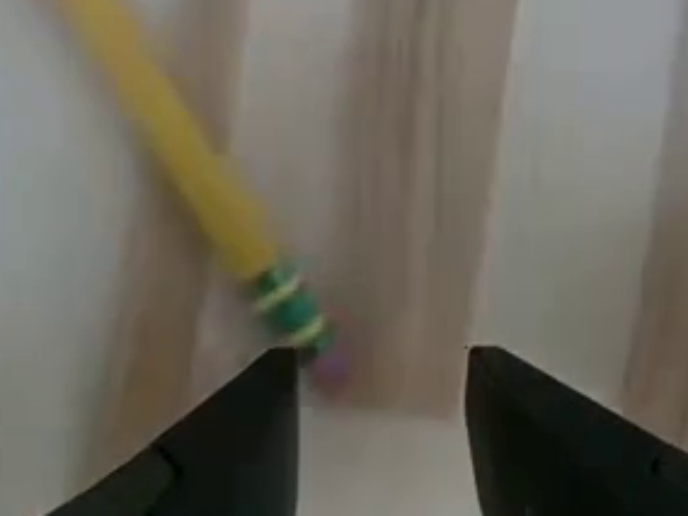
### Tell me the distance from the viewpoint to pixel (x=13, y=463).
A) 5.5 centimeters
B) 10.8 centimeters
C) 2.8 centimeters
B)

### From this vantage point, how far off is pixel (x=568, y=110)?
A) 13.9 centimeters
B) 8.4 centimeters
C) 5.0 centimeters
A)

### i need the depth for pixel (x=403, y=3)
A) 5.1 centimeters
B) 12.8 centimeters
C) 8.0 centimeters
D) 3.2 centimeters
B)

### distance camera pixel (x=178, y=463)
A) 7.1 centimeters
B) 1.0 centimeters
C) 1.9 centimeters
D) 3.7 centimeters
A)

### What's the range from the camera to pixel (x=144, y=226)?
A) 24.5 centimeters
B) 52.4 centimeters
C) 5.3 centimeters
D) 11.4 centimeters
D)

### please estimate depth for pixel (x=173, y=267)
A) 11.6 centimeters
B) 18.6 centimeters
C) 29.9 centimeters
D) 7.2 centimeters
A)

